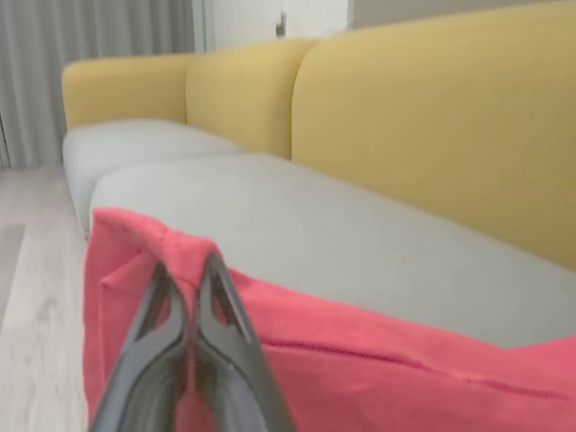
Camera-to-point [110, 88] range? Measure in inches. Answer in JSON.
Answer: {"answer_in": 91.7}
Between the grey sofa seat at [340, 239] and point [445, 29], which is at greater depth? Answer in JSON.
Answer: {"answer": "point [445, 29]"}
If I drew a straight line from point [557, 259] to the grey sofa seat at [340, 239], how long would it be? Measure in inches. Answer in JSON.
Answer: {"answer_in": 12.0}
